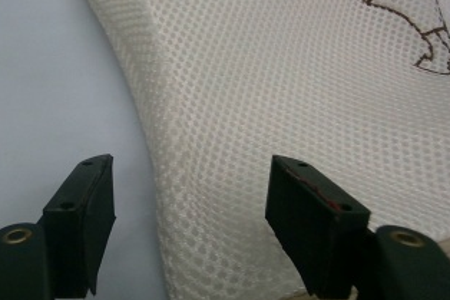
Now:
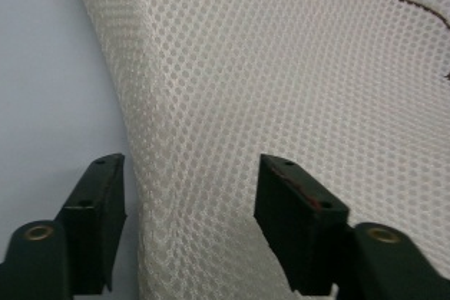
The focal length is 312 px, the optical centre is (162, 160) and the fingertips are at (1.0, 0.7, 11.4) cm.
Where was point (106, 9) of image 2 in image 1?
[116, 13]
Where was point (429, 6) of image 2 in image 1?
[392, 8]
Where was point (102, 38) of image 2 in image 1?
[112, 41]
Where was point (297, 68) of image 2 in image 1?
[289, 63]
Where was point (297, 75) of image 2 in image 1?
[290, 70]
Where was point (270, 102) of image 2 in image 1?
[270, 98]
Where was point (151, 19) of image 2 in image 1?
[156, 21]
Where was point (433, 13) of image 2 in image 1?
[397, 13]
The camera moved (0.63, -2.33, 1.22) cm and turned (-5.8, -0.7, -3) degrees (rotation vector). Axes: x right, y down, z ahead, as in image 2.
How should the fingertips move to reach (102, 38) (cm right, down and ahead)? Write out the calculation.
In image 1: (112, 41)
Lens distortion: small
With the camera's turn undone = (112, 41) rotated by (5.8, 0.7, 3) degrees = (121, 1)
Shift in y = 1 − 38 = -37 px
Pixels from centre = 1 − 160 = -159 px
Depth = (focal length × move down − pixels from centre × move ahead) ÷ shift = (312 × (-2.33) − (-159) × 1.22) ÷ (-37) = (-726.96 − (-193.98)) ÷ (-37) = -532.98 ÷ (-37) = 14.4 cm
Right of the camera = (x − centre x) × depth ÷ focal length = (102 − 162) × 14.4 ÷ 312 = -2.8 cm
Down from the camera = (y − centre y) × depth ÷ focal length = (38 − 160) × 14.4 ÷ 312 = -5.6 cm
From the fingertips = (right, down, depth) − fingertips = (-2.8, -5.6, 14.4) − (1.0, 0.7, 11.4) = (-3.8, -6.3, 3.0) cm
Would the fingertips close on that exact spot? no
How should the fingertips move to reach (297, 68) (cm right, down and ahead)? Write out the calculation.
In image 1: (289, 63)
Lens distortion: small
With the camera's turn undone = (289, 63) rotated by (5.8, 0.7, 3) degrees = (304, 34)
Shift in y = 34 − 68 = -34 px
Pixels from centre = 34 − 160 = -126 px
Depth = (focal length × move down − pixels from centre × move ahead) ÷ shift = (312 × (-2.33) − (-126) × 1.22) ÷ (-34) = (-726.96 − (-153.72)) ÷ (-34) = -573.24 ÷ (-34) = 16.9 cm
Right of the camera = (x − centre x) × depth ÷ focal length = (297 − 162) × 16.9 ÷ 312 = 7.3 cm
Down from the camera = (y − centre y) × depth ÷ focal length = (68 − 160) × 16.9 ÷ 312 = -5.0 cm
From the fingertips = (right, down, depth) − fingertips = (7.3, -5.0, 16.9) − (1.0, 0.7, 11.4) = (6.3, -5.7, 5.5) cm
Would the fingertips close on that exact spot? no
